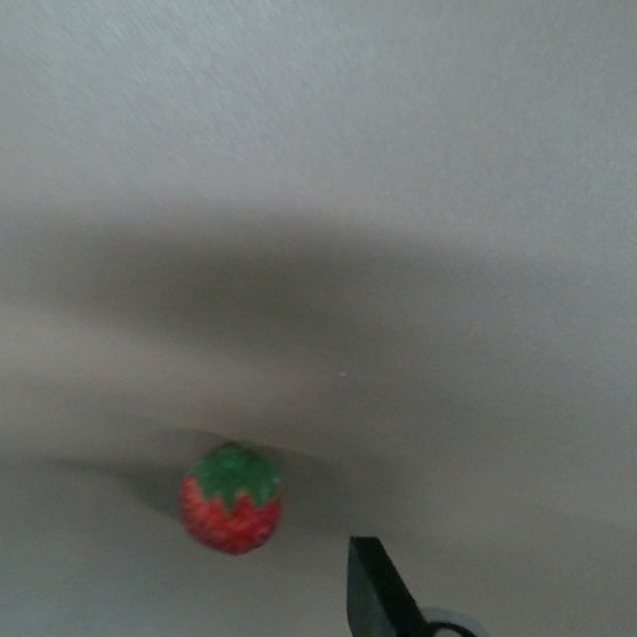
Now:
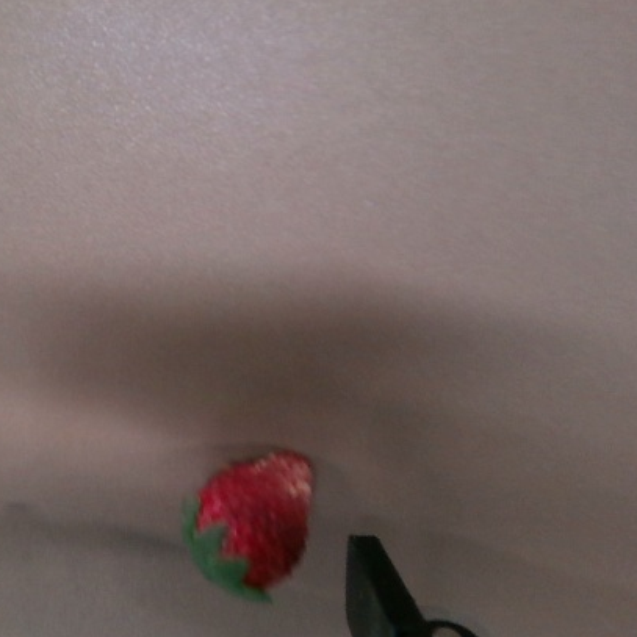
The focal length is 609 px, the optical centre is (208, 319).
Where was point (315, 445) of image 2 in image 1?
[308, 544]
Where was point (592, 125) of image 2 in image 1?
[509, 322]
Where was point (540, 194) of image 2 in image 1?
[471, 369]
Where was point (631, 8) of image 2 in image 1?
[535, 241]
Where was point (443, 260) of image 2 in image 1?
[400, 416]
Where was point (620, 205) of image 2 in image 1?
[530, 376]
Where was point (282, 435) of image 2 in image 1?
[283, 538]
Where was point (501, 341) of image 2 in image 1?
[444, 470]
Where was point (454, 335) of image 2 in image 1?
[410, 467]
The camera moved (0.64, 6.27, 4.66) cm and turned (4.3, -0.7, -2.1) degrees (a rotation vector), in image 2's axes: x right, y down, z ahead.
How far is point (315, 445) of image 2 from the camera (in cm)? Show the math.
Same point in image 1: (308, 544)
Lens distortion: small
Without the rotation = (308, 544) rotated by (-4.3, 0.7, 2.1) degrees = (310, 602)
Shift in y = 602 - 445 = 157 px
Pixels from centre = 602 - 319 = 283 px
Depth = (focal length * move down - pixels from centre * move ahead) / shift = (609 * 6.27 - 283 * 4.66) / 157 = (3818.43 - 1318.78) / 157 = 2499.65 / 157 = 15.9 cm
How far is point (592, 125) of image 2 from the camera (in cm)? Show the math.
Same point in image 1: (509, 322)
Lens distortion: small
Without the rotation = (509, 322) rotated by (-4.3, 0.7, 2.1) degrees = (518, 379)
Shift in y = 379 - 125 = 254 px
Pixels from centre = 379 - 319 = 60 px
Depth = (focal length * move down - pixels from centre * move ahead) / shift = (609 * 6.27 - 60 * 4.66) / 254 = (3818.43 - 279.6) / 254 = 3538.83 / 254 = 13.9 cm
